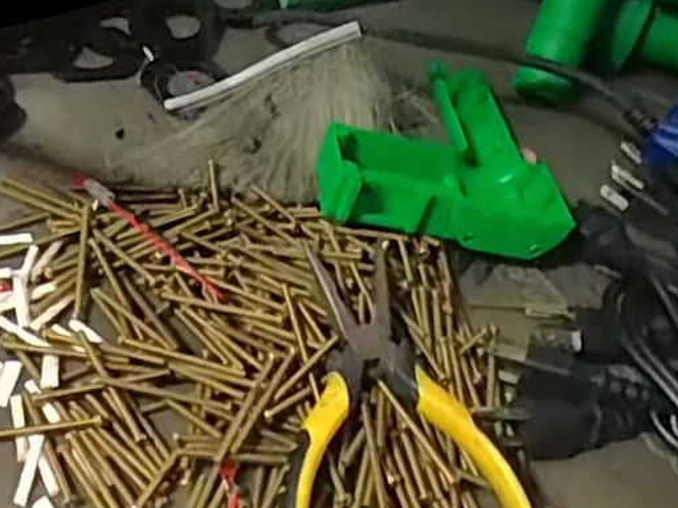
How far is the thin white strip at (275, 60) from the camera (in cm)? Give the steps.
Opposite edges: (166, 110), (361, 27)
Actual size ≈ 11.3 cm
Size in pixels = sqrt((361 - 166)^2 + (110 - 27)^2) = 212 px
Focal length ≈ 840 px
Distance = focal length * actual size / size in pixels = 840 * 11.3 / 212 = 44.8 cm
